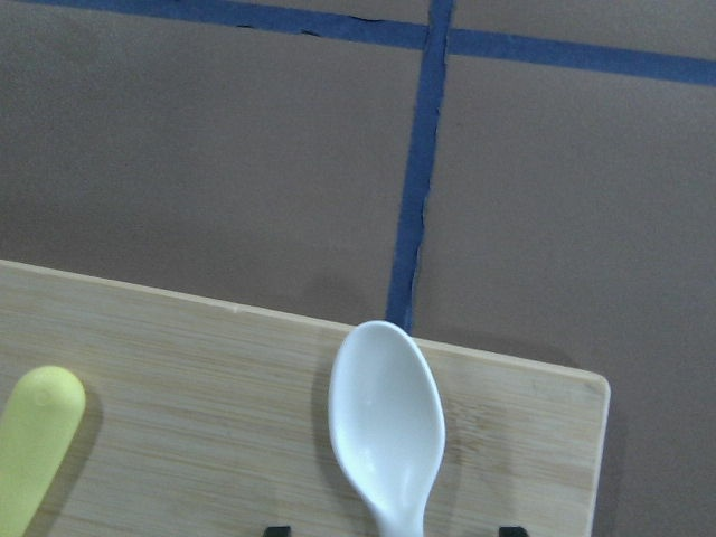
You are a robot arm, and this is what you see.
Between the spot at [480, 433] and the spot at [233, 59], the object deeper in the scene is the spot at [233, 59].
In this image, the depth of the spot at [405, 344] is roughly 0.156 m.
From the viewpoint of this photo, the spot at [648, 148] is 0.183 m away.
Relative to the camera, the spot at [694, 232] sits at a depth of 0.179 m.
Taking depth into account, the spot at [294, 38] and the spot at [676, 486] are 0.203 m apart.
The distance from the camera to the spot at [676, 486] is 0.169 m.
